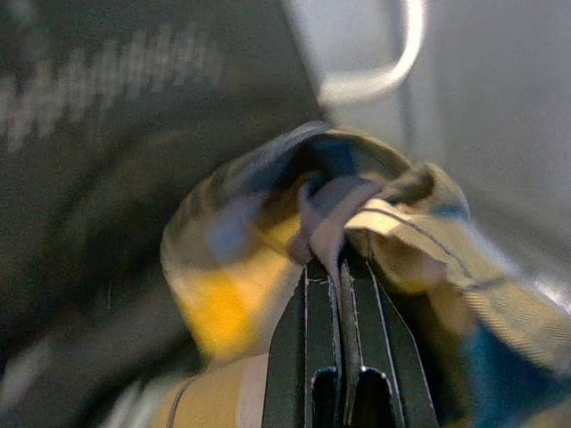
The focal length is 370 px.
Q: distance between the spot at pixel (360, 228) and the spot at pixel (368, 209) in cm?
1.1cm
What's the distance from my viewpoint to the spot at pixel (277, 358)?
[a] 3.8cm [b] 12.8cm [c] 2.1cm [d] 6.9cm
[d]
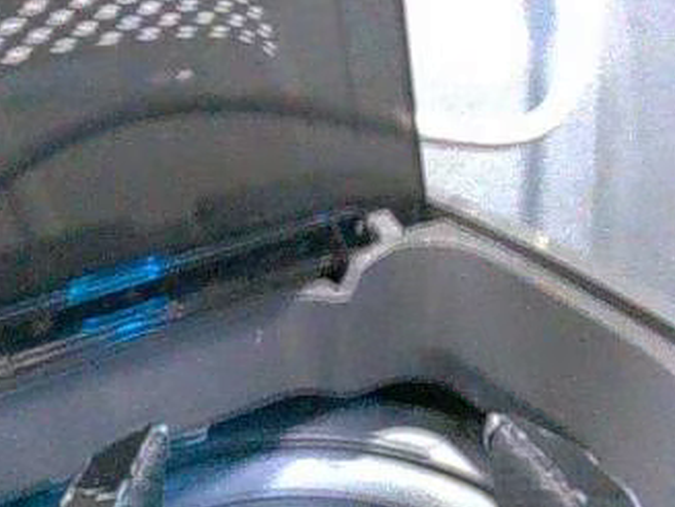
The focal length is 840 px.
Q: distance between the spot at pixel (204, 495) and the spot at pixel (513, 493)?
[a] 64.7cm [b] 40.6cm [c] 103.1cm
[b]
What's the distance from my viewpoint to the spot at pixel (665, 258)?
[a] 38.0cm [b] 169.3cm [c] 80.2cm
[c]
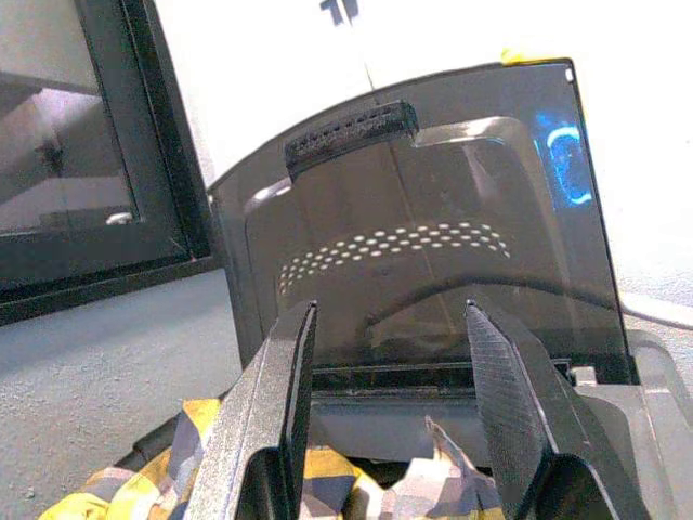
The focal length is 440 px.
Q: distance between the spot at pixel (131, 488) and the spot at pixel (467, 213)?
[a] 35.2cm [b] 58.1cm [c] 21.4cm [d] 95.9cm
[a]
What's the distance from my viewpoint to the spot at pixel (42, 276)?
[a] 90.8cm [b] 52.7cm
[b]
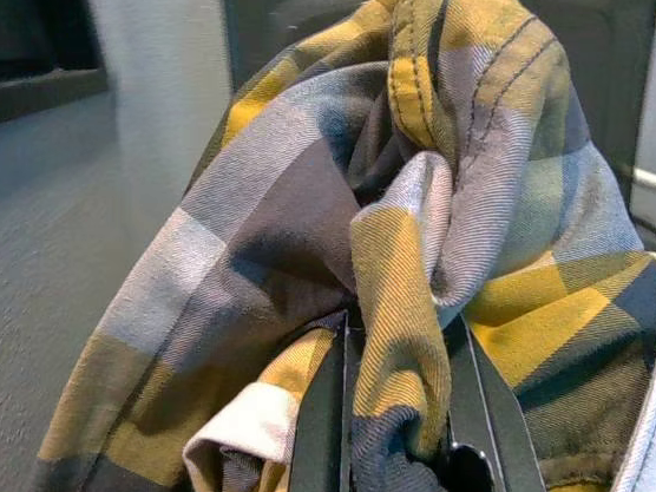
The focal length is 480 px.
Q: distance between the spot at pixel (531, 451) and the spot at pixel (240, 485)?
[a] 2.7cm [b] 5.5cm [c] 11.1cm
[b]
What's the distance from my viewpoint to the spot at pixel (240, 485)?
[a] 9.2cm [b] 37.4cm [c] 18.5cm
[a]
